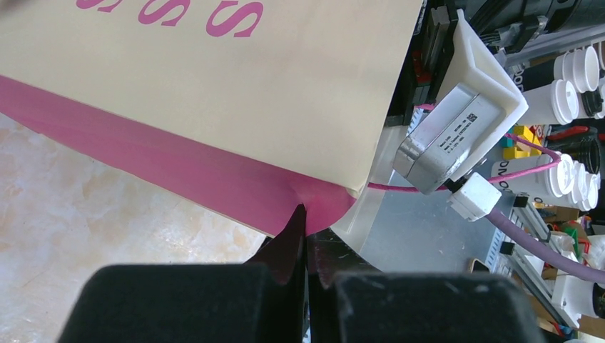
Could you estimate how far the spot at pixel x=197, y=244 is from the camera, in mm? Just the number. 325
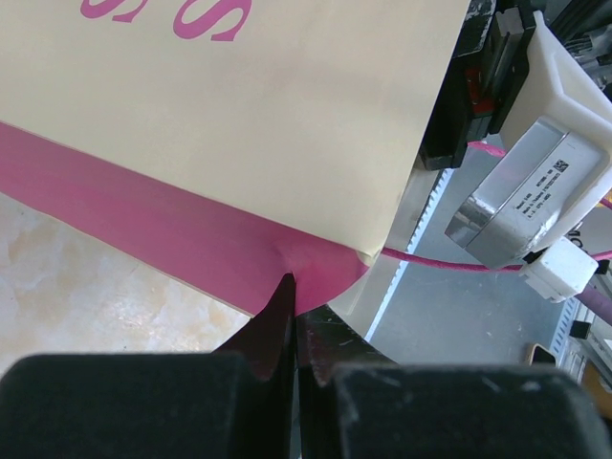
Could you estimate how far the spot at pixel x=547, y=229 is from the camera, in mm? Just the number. 122
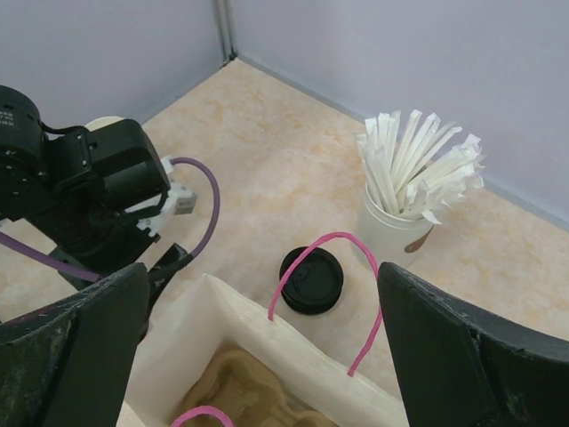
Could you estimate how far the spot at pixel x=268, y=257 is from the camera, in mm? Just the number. 630
